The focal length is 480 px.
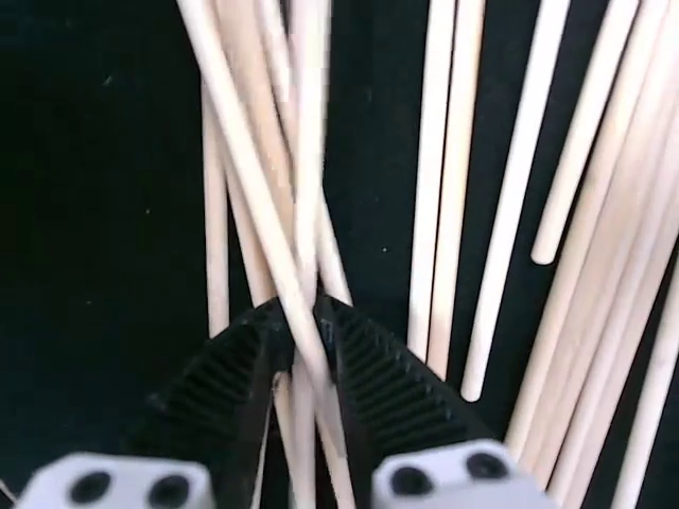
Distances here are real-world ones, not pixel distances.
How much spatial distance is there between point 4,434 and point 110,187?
94 millimetres

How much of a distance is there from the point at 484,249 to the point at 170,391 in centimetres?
8.6

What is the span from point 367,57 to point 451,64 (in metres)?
0.021

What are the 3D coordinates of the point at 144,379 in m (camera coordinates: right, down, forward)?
(-0.063, 0.038, 0.146)

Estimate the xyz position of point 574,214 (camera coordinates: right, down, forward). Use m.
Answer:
(0.060, -0.011, 0.129)

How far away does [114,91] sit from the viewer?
0.120 m

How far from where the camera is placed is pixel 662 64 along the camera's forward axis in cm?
11.6

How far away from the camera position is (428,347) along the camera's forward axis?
0.142 metres

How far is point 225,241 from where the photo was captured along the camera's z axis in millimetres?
131

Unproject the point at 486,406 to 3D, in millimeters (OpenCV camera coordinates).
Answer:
(42, 47, 148)

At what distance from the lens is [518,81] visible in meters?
0.118

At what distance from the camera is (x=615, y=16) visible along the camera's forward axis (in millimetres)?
113

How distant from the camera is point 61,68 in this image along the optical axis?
119 mm

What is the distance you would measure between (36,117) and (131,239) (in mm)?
38

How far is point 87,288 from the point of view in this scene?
5.36 inches

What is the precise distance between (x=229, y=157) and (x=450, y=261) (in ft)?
0.213

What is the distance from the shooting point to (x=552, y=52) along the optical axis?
4.49 inches

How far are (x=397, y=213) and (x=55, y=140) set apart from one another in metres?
0.091
